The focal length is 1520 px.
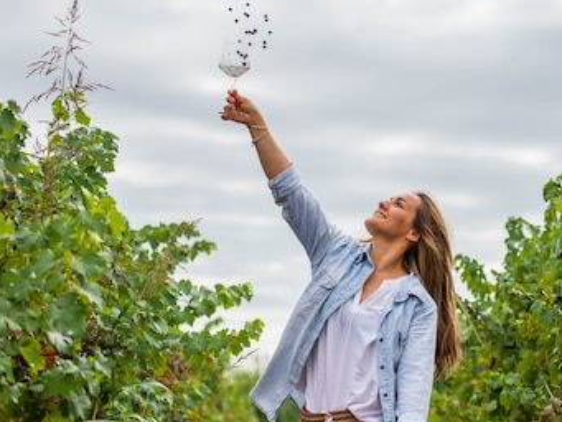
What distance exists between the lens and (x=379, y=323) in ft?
18.2

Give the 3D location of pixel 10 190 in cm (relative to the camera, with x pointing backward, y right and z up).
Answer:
(-556, -98, 8)

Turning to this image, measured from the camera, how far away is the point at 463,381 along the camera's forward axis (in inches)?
382

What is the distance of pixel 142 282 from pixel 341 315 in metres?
1.09

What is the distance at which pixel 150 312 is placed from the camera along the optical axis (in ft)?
20.8

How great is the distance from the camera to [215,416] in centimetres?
1183

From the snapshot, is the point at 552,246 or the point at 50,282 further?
the point at 552,246

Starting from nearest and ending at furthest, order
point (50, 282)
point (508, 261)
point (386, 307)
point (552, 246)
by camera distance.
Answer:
point (50, 282) → point (386, 307) → point (552, 246) → point (508, 261)

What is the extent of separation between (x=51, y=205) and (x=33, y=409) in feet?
4.24

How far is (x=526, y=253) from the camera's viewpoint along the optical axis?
8.53m

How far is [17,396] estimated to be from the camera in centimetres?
447

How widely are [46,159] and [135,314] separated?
73 cm

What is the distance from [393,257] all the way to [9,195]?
145 cm

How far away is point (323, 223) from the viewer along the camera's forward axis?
5.88m

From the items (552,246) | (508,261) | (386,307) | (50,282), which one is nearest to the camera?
(50,282)

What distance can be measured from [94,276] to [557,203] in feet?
11.5

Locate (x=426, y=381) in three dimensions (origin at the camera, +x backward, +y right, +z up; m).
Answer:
(-5.46, 0.52, -0.61)

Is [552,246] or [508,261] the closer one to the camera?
[552,246]

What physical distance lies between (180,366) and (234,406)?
6249 mm

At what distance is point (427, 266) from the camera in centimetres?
582

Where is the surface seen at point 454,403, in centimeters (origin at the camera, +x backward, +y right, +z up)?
(-1035, 118, -130)

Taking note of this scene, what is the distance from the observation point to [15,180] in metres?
5.93
